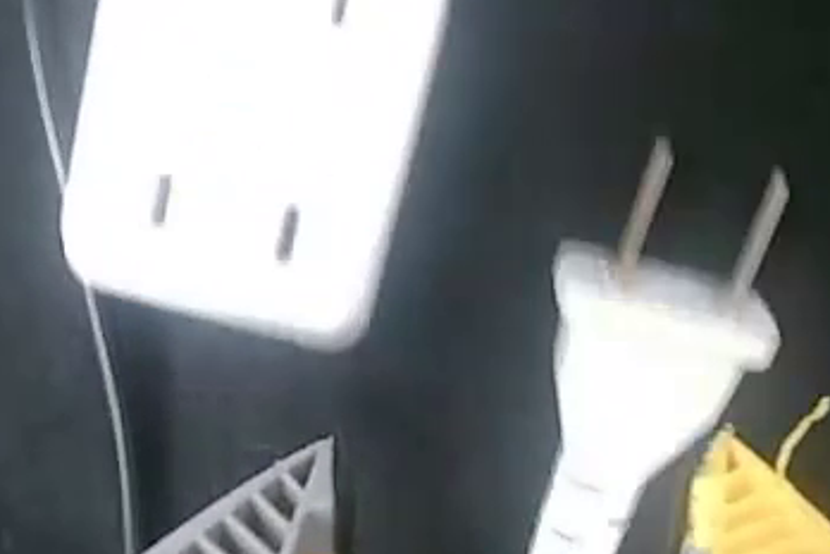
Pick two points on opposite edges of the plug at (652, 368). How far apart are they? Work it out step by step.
Actual size ≈ 2.1 cm
Opposite edges: (555, 360), (742, 376)
Size in pixels = sqrt((742 - 555)^2 + (376 - 360)^2) = 188 px
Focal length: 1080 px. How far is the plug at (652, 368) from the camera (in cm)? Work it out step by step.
Depth = focal length * actual size / size in pixels = 1080 * 2.1 / 188 = 12.1 cm
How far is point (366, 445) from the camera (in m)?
0.13
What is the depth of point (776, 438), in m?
0.13
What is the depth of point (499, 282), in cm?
12.5
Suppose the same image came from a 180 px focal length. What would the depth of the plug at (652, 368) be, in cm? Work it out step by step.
Depth = focal length * actual size / size in pixels = 180 * 2.1 / 188 = 2.0 cm
